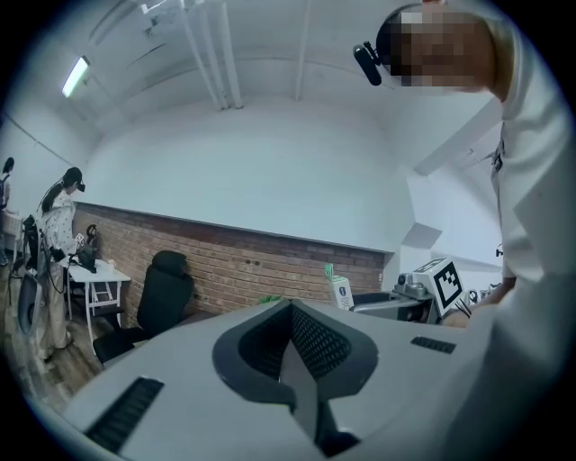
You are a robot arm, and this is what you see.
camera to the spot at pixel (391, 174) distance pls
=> around 109.4 centimeters
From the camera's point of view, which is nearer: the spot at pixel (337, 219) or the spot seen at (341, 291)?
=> the spot seen at (341, 291)
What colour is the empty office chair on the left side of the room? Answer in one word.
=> Black
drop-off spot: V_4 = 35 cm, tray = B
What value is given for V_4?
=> The value given for V_4 is 35 cm.
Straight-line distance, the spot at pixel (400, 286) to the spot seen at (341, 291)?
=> around 13.4 centimeters
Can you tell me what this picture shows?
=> A wide-angle view from a gripper over a pale table shows a person in a white top with a head-mounted device close by on the right, with a partly brick wall, an office chair and other people in the room behind.
